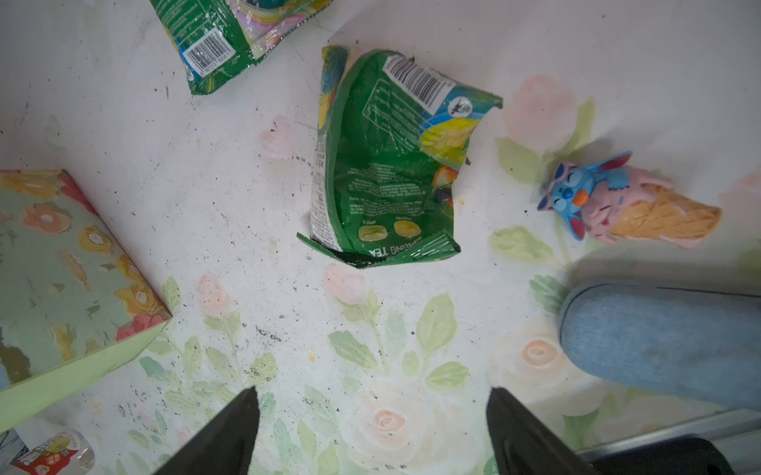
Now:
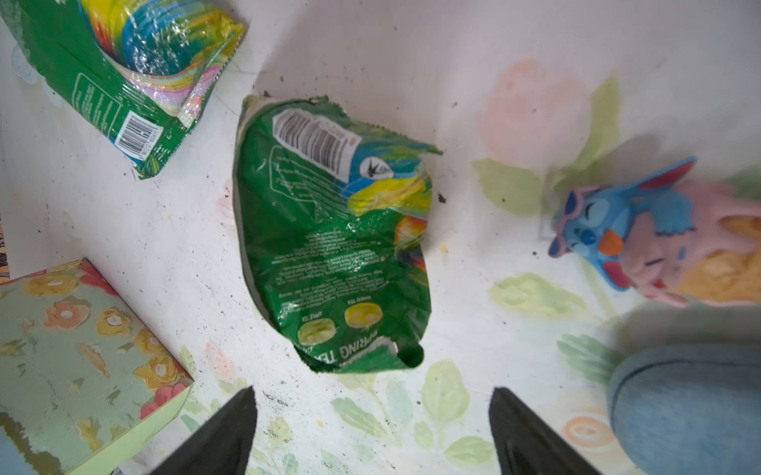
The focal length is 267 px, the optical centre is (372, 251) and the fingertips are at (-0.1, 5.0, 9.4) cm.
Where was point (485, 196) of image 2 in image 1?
[499, 164]
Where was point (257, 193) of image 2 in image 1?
[352, 112]
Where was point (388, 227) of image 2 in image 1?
[429, 171]
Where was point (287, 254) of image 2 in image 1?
[358, 169]
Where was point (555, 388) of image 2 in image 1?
[522, 318]
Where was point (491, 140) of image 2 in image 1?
[511, 124]
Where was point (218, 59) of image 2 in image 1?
[306, 9]
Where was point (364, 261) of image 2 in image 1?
[409, 192]
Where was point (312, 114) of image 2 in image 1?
[414, 63]
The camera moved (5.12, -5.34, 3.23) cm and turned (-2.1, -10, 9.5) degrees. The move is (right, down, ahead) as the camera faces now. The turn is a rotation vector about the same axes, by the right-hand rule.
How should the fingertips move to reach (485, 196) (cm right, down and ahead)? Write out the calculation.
Match in image 1: (499, 164)
Lens distortion: small
With the camera's turn undone = (499, 164) rotated by (2.1, 10, -9.5) degrees = (544, 117)
Shift in y = 117 - 196 = -79 px
Pixels from centre = 117 - 251 = -134 px
Depth = (focal length * move down - pixels from centre * move ahead) / shift = (267 * (-5.34) - (-134) * 3.23) / (-79) = (-1425.78 - (-432.82)) / (-79) = -992.96 / (-79) = 12.6 cm
Right of the camera = (x - centre x) * depth / focal length = (485 - 372) * 12.6 / 267 = 5.3 cm
Down from the camera = (y - centre y) * depth / focal length = (196 - 251) * 12.6 / 267 = -2.6 cm
From the fingertips = (right, down, depth) - fingertips = (5.3, -2.6, 12.6) - (-0.1, 5.0, 9.4) = (5.4, -7.6, 3.2) cm
Is that point where the fingertips would close? no
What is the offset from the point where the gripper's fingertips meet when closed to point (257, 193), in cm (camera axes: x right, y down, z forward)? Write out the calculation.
Match in image 1: (352, 112)
Lens distortion: small
With the camera's turn undone = (352, 112) rotated by (2.1, 10, -9.5) degrees = (375, 102)
Shift in x = 375 - 257 = 118 px
Pixels from centre = 375 - 372 = 3 px
Depth = (focal length * move right - pixels from centre * move ahead) / shift = (267 * 5.12 - 3 * 3.23) / 118 = (1367.04 - 9.69) / 118 = 1357.35 / 118 = 11.5 cm
Right of the camera = (x - centre x) * depth / focal length = (257 - 372) * 11.5 / 267 = -5.0 cm
Down from the camera = (y - centre y) * depth / focal length = (193 - 251) * 11.5 / 267 = -2.5 cm
From the fingertips = (right, down, depth) - fingertips = (-5.0, -2.5, 11.5) - (-0.1, 5.0, 9.4) = (-4.9, -7.5, 2.1) cm
Is that point where the fingertips would close? no
